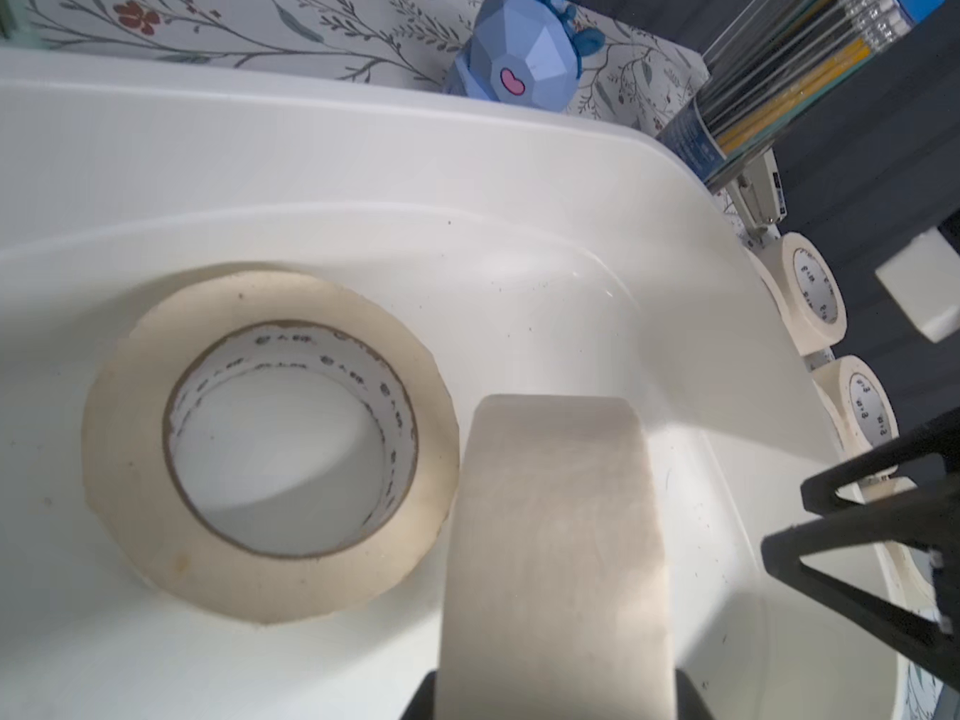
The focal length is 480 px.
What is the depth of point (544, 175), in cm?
23.3
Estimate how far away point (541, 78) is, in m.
0.23
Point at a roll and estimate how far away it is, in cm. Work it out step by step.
Position in the image: (239, 324)
Edge pixels: (197, 606), (344, 288)
Span in the image = √((344 - 197)² + (606 - 288)²) = 350 px
Actual span ≈ 11.3 cm
Distance = focal length · actual span / span in the image = 480 · 11.3 / 350 = 15.5 cm
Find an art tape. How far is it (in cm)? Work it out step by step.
Position in the image: (557, 715)
Edge pixels: (443, 622), (669, 622)
Span in the image = 669 - 443 = 226 px
Actual span ≈ 3.3 cm
Distance = focal length · actual span / span in the image = 480 · 3.3 / 226 = 7.0 cm
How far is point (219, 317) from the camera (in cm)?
16.1
